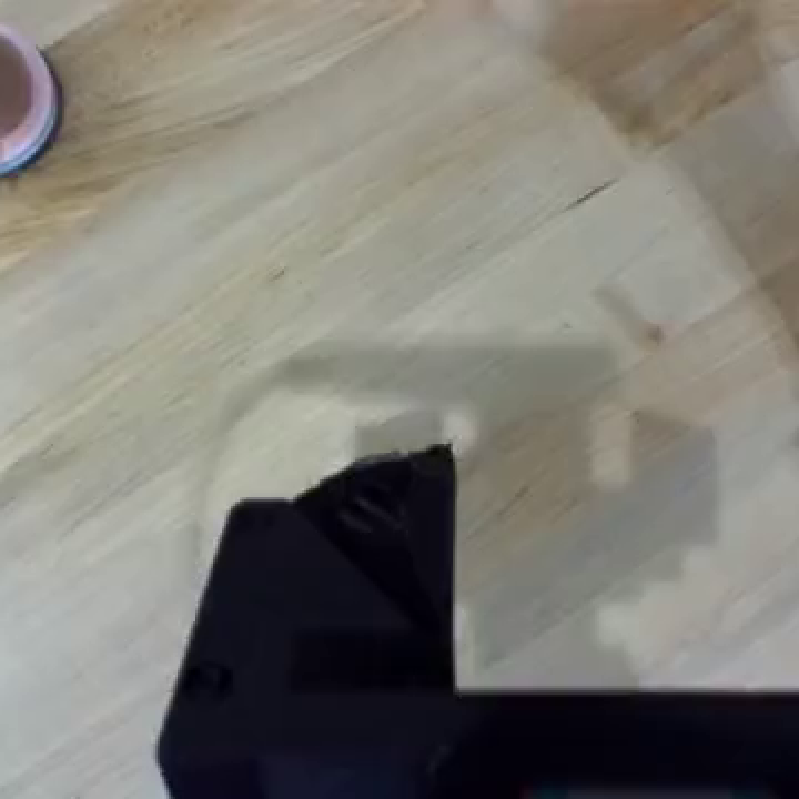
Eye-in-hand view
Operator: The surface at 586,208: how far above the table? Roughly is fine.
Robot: 0 millimetres
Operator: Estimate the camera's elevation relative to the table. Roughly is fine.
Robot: 436 millimetres
